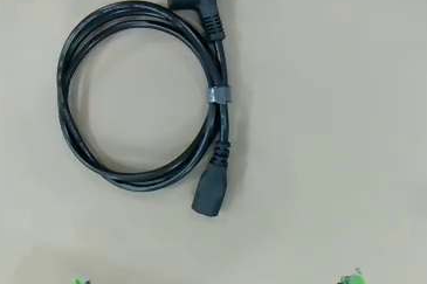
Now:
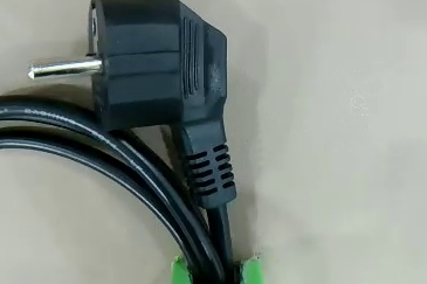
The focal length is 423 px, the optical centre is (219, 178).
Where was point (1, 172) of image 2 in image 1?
[126, 41]
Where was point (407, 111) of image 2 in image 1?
[305, 7]
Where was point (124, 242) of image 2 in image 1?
[176, 72]
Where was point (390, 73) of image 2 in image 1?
out of view
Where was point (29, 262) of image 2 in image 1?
[131, 86]
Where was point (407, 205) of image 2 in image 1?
[314, 55]
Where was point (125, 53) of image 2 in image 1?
out of view
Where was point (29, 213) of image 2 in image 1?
[135, 60]
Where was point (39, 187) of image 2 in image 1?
[141, 47]
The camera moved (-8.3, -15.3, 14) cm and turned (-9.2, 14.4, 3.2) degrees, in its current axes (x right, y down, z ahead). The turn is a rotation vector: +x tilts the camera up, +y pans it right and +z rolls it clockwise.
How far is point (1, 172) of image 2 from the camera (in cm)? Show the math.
Same point in image 1: (126, 41)
Lens distortion: too large to triangulate
Depth: about 13.8 cm
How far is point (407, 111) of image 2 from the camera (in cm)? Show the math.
Same point in image 1: (305, 7)
Lens distortion: too large to triangulate
Depth: about 13.8 cm
